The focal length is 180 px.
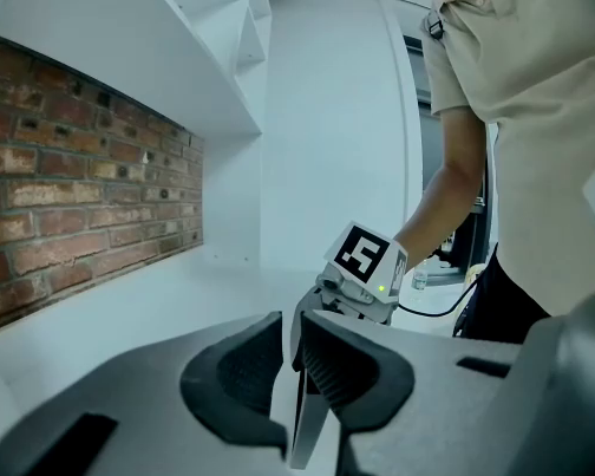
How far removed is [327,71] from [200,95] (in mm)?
911

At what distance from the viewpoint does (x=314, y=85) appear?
81.9 centimetres

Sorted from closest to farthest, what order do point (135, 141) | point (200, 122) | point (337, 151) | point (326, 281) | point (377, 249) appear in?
point (377, 249)
point (326, 281)
point (135, 141)
point (200, 122)
point (337, 151)

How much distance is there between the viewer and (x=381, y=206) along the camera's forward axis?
3.046ft

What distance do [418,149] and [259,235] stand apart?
102.0 centimetres

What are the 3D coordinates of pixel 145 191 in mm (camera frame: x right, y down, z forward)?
(-476, -138, 441)

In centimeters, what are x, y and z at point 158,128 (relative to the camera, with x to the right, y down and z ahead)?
(-46.8, -36.5, 43.8)

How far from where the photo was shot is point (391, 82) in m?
0.799

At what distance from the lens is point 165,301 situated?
388 mm

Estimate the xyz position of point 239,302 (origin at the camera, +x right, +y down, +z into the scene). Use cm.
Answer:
(-15.4, 17.6, 45.2)

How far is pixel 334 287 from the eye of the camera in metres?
0.221

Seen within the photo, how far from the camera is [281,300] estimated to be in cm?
49.5

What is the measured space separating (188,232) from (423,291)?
1.483 meters

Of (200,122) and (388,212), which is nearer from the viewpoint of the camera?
(200,122)

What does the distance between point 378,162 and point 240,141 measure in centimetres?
72.8

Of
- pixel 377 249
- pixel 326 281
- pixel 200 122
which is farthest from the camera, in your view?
pixel 200 122

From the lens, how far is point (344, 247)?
21.9 centimetres

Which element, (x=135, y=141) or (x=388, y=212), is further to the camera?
(x=388, y=212)

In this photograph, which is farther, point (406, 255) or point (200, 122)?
point (200, 122)

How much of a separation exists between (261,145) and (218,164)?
183mm

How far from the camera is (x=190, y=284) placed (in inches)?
19.79

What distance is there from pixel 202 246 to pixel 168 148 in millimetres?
397

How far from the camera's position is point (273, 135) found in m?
0.875
